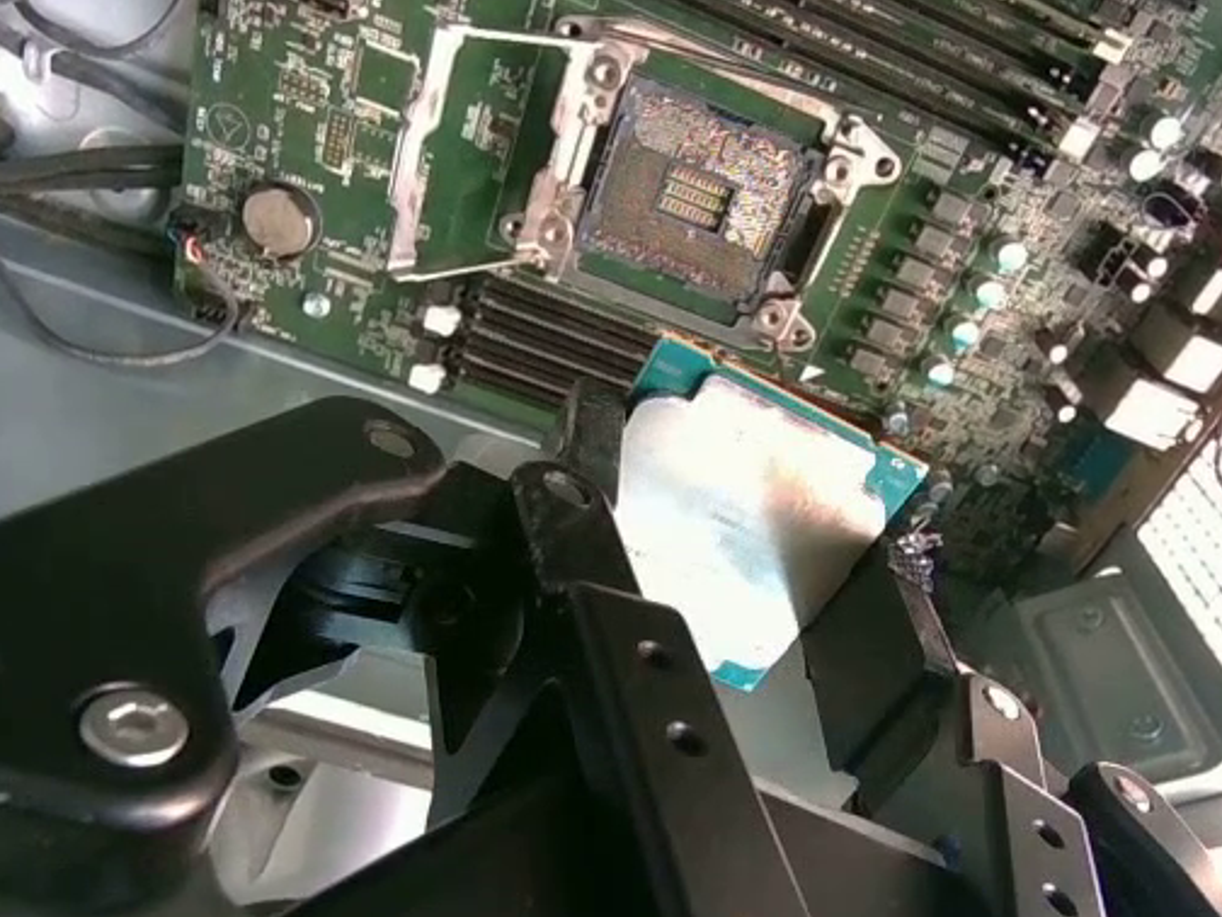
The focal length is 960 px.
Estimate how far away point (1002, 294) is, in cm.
29.3
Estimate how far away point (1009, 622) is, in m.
0.305
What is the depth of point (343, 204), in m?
0.284
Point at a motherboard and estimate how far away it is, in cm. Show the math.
Location: (900, 197)
Edge pixels: (185, 253), (1177, 253)
Apparent span = 1177 − 185 = 992 px
Real span ≈ 29.0 cm
Depth = focal length × real span / apparent span = 960 × 29.0 / 992 = 28.1 cm
